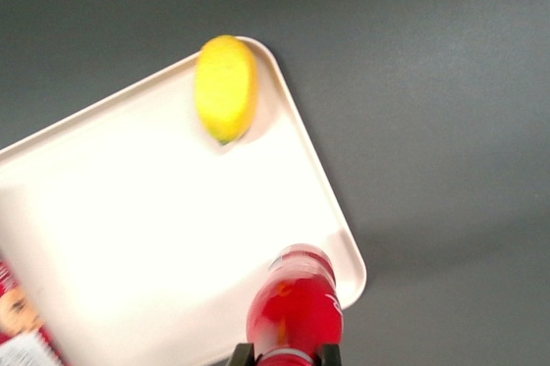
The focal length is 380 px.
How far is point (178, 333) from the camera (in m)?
0.379
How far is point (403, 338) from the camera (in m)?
0.383
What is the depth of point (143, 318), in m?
0.377
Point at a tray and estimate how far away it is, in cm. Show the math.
Location: (140, 232)
Edges: (26, 287), (318, 159)
Size in pixels = sqrt((318 - 26)^2 + (287 - 159)^2) = 319 px
Actual size ≈ 31.3 cm
Depth = focal length * actual size / size in pixels = 380 * 31.3 / 319 = 37.3 cm
